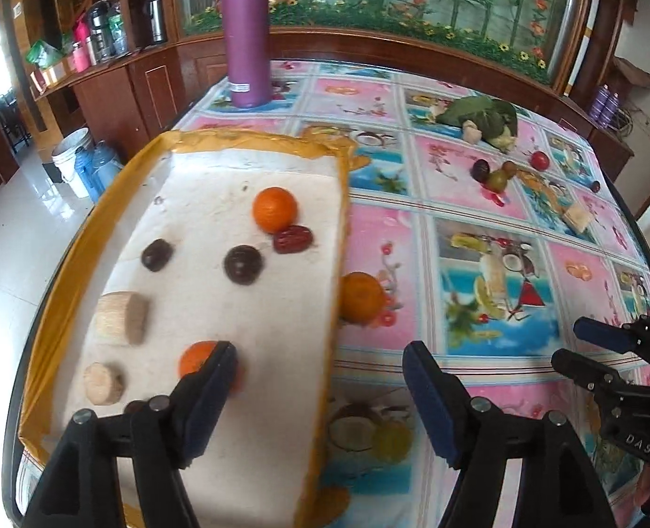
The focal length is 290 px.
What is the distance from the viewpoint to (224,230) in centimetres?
22.4

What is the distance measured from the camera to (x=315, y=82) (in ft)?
1.333

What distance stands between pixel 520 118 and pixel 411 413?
535mm

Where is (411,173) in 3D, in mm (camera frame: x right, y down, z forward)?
(91, -96, 284)

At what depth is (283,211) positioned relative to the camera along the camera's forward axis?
204 mm

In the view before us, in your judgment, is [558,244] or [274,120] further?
[274,120]

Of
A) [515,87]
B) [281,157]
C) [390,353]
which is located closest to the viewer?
[390,353]

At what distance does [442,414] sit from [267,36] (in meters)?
0.427

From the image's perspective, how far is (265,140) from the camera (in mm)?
240

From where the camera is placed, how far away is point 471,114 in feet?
1.115

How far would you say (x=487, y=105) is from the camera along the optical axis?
1.077 feet

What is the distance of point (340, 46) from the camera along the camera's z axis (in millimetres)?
926

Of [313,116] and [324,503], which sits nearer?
[324,503]

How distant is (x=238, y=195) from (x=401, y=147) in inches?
7.74

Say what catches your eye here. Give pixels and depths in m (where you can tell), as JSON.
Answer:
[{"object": "beige block", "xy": [577, 219]}, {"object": "tall purple flask", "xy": [246, 36], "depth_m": 0.274}, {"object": "red date", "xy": [293, 238], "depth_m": 0.205}]

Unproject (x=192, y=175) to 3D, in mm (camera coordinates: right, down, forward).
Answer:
(-131, -89, 256)

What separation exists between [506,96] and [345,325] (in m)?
1.388

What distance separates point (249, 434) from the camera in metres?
0.140
